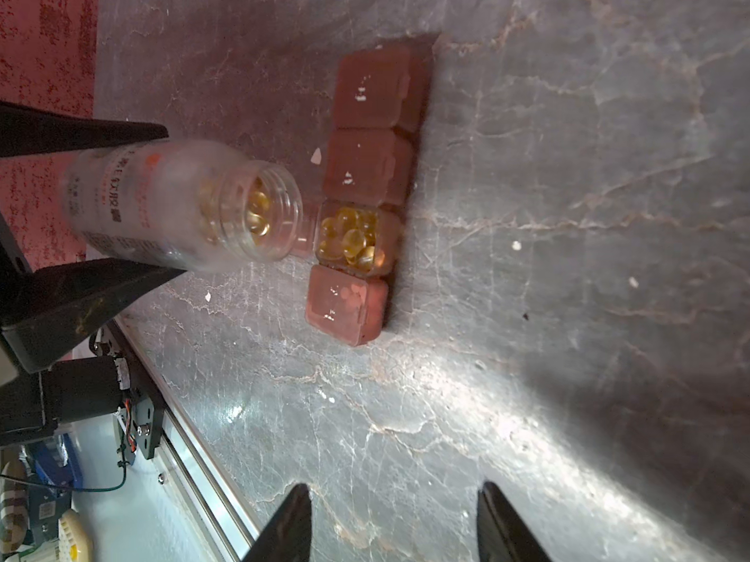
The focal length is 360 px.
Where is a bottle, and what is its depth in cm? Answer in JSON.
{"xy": [166, 202], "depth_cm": 12.8}
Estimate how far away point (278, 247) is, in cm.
14.1
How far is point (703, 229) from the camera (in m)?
0.100
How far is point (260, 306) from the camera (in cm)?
24.6
